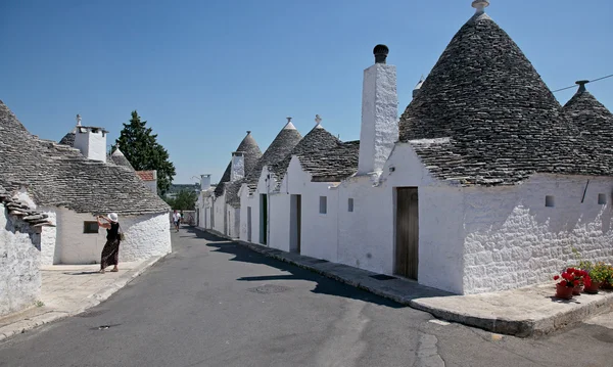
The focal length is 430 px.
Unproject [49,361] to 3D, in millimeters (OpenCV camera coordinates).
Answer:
(-3043, 2105, 5145)

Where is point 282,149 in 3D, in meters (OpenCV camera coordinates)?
(-1.41, -1.98, 25.56)

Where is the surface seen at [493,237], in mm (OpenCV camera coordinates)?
(3530, 1020, 8180)

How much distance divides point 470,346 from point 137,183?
1332cm

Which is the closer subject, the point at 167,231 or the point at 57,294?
the point at 57,294

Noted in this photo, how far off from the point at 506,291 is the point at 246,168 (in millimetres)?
23857

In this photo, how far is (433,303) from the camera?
7363 mm

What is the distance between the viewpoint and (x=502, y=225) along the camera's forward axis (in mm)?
8258

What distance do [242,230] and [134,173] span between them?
7.94 m

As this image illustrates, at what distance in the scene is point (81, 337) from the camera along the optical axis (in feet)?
19.9

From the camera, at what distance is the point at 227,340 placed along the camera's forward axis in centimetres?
576

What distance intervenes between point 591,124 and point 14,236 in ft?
47.9

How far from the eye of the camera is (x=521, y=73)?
10.9 metres

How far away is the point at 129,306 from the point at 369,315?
14.3 feet

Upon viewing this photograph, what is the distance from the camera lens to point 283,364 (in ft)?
16.2

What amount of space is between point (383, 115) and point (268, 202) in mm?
8408

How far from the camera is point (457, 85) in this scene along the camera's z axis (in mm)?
10844

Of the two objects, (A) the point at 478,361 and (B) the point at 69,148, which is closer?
(A) the point at 478,361

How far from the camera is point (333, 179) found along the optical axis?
13227 millimetres

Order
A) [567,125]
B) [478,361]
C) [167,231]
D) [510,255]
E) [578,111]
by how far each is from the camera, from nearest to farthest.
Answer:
[478,361] < [510,255] < [567,125] < [578,111] < [167,231]

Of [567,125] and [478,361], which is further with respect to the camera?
[567,125]

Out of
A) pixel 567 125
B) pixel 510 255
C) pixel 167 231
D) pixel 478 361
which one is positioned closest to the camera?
pixel 478 361

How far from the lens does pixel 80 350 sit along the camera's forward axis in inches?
218
